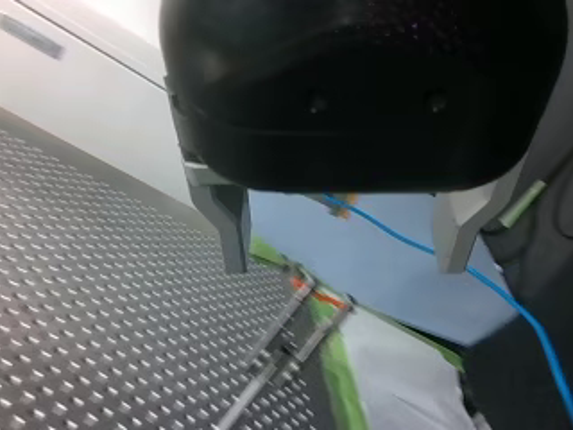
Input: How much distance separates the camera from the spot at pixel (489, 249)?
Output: 1.240 meters.
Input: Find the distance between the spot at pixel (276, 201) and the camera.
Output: 0.952 meters.
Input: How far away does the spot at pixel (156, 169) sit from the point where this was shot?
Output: 1.165 meters.
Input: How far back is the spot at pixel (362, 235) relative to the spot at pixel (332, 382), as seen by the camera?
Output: 0.451 meters.
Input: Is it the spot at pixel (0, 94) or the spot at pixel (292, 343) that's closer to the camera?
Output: The spot at pixel (292, 343).
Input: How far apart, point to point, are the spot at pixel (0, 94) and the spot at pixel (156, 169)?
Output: 0.315 meters.
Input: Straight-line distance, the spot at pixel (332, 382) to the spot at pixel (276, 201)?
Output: 0.446 meters.
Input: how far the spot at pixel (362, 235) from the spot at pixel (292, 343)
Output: 0.458 meters.
